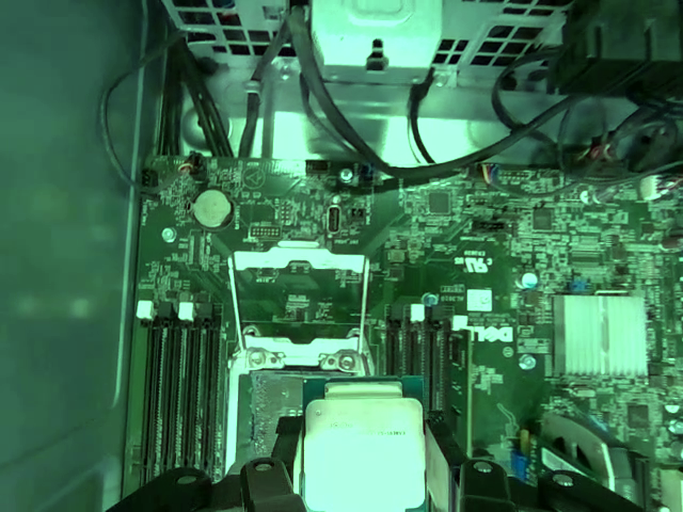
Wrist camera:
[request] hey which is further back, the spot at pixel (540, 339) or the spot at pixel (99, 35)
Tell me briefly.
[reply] Looks like the spot at pixel (540, 339).
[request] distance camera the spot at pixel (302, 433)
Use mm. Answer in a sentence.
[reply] It's about 142 millimeters away.
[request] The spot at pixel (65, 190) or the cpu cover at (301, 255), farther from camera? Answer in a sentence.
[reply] The cpu cover at (301, 255) sits farther back.
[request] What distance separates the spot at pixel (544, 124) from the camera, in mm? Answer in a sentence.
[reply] The depth is 235 millimeters.
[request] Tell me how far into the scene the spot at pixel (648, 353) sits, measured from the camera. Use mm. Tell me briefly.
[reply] Looks like 229 millimeters.
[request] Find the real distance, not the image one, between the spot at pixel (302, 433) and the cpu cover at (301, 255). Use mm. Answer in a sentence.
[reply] It's about 106 millimeters.
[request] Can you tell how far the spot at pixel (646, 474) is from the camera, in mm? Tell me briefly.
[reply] Depth: 161 millimeters.
